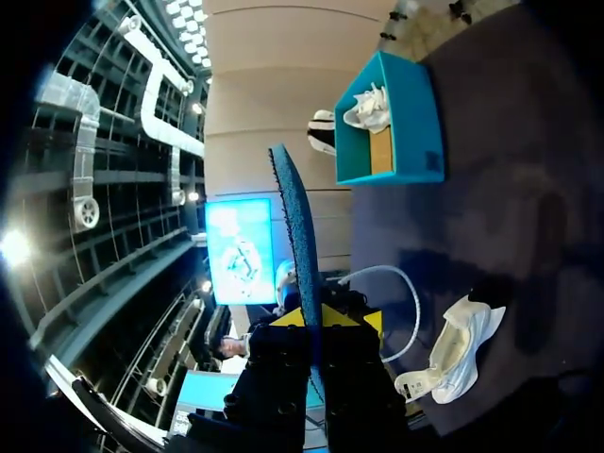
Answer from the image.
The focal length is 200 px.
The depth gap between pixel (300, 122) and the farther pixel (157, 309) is 5.7 ft.
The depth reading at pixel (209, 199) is 6.0 ft.
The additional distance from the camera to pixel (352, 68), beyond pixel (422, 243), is 4.0 ft.
